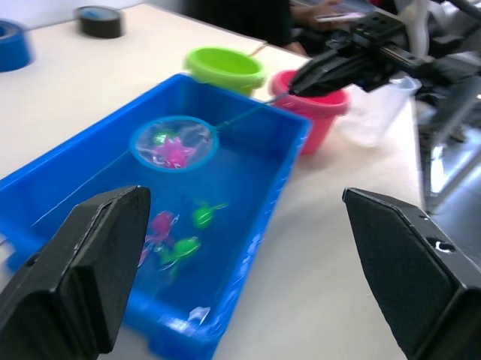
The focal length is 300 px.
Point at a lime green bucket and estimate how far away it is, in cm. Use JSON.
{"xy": [231, 75], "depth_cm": 37.3}
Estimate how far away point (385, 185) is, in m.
0.417
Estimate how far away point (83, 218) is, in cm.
6.8
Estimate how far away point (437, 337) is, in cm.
6.0
